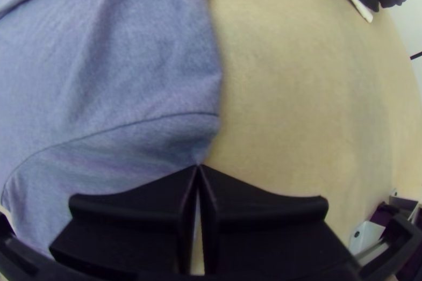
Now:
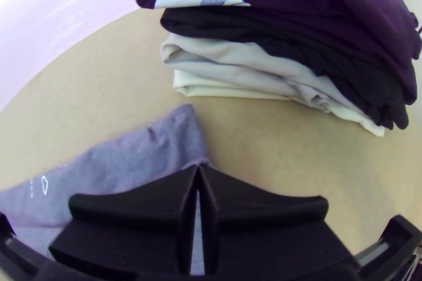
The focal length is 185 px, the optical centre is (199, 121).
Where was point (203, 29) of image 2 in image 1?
out of view
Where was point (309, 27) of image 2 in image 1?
out of view
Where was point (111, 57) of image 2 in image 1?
out of view
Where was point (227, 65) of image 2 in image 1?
out of view
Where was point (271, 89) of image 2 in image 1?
out of view
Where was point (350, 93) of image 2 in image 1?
out of view
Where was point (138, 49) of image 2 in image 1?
out of view
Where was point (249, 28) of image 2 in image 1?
out of view
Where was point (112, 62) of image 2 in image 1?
out of view
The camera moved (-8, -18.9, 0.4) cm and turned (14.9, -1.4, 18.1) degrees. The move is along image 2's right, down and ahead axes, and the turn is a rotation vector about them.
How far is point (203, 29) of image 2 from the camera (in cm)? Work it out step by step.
Match in image 1: out of view, so can't triangulate
Depth ≈ 14.4 cm
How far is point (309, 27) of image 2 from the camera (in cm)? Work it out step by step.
Match in image 1: out of view, so can't triangulate
Depth ≈ 11.9 cm
